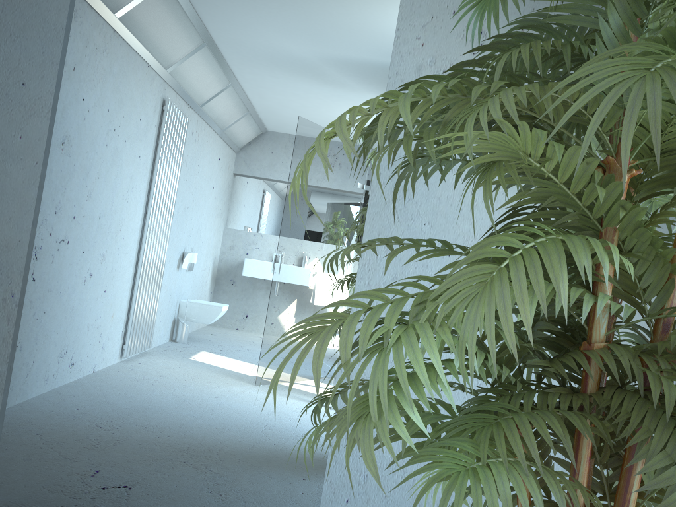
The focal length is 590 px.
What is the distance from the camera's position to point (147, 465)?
1946mm

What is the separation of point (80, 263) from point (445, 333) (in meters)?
1.63

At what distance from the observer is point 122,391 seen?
195 centimetres

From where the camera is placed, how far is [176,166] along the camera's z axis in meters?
1.97

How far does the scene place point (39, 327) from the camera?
1964mm

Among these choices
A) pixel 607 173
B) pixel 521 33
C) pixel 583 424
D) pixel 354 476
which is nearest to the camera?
pixel 583 424

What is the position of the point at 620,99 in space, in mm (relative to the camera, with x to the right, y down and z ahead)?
(396, -216, 822)

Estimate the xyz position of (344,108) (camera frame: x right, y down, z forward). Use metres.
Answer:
(0.02, -0.49, 1.96)

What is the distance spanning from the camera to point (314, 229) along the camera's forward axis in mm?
1955

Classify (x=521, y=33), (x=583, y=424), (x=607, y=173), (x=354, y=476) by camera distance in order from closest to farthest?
(x=583, y=424) → (x=607, y=173) → (x=521, y=33) → (x=354, y=476)

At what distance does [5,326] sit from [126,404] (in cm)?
48

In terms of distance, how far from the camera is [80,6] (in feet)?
6.52

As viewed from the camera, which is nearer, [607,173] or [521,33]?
[607,173]

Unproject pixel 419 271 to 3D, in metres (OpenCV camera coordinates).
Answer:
(0.27, 0.06, 1.93)

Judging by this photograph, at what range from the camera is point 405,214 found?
1.93 meters

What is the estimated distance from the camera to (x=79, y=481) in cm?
195

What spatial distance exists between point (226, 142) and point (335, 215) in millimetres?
438

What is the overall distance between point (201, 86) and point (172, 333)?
835mm

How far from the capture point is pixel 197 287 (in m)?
1.96

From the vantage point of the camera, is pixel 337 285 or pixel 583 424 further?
pixel 337 285

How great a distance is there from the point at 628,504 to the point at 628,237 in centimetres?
37

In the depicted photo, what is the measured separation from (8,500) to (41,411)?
12.4 inches

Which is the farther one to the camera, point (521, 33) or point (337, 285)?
point (337, 285)
